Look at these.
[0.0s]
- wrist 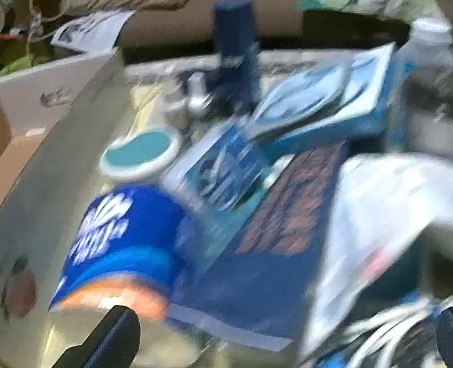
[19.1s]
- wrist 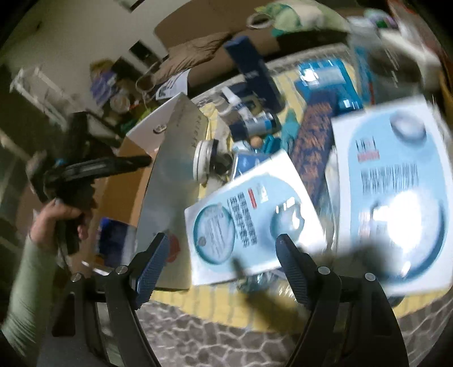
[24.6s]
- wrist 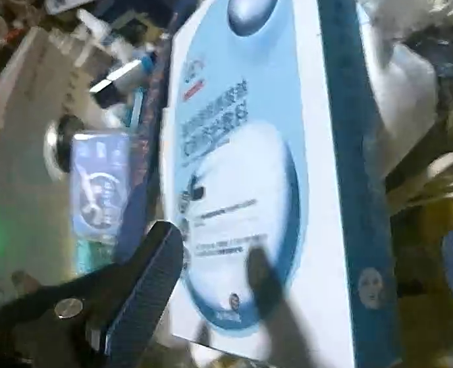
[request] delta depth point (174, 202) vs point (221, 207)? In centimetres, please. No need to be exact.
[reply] 4
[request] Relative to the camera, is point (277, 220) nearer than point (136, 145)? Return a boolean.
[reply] true
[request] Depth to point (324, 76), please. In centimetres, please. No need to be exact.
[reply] 12
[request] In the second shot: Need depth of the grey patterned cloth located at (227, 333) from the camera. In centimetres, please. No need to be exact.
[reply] 17
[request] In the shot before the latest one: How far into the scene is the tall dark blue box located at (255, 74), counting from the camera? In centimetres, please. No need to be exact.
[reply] 24
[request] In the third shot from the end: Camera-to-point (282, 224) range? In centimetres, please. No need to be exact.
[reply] 24
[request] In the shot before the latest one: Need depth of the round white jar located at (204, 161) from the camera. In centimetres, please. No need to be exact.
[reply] 26
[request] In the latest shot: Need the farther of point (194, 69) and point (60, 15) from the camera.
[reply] point (60, 15)
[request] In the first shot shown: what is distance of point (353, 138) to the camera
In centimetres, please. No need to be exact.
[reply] 30
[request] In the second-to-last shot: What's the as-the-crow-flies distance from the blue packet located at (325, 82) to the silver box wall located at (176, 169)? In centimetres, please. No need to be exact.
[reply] 31
